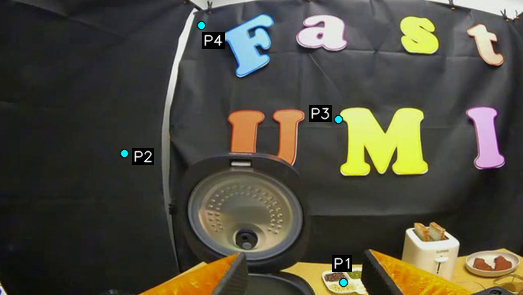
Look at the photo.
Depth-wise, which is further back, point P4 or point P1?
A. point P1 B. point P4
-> B.
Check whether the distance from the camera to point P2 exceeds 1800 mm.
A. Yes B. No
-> B.
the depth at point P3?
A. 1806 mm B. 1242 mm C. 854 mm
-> C.
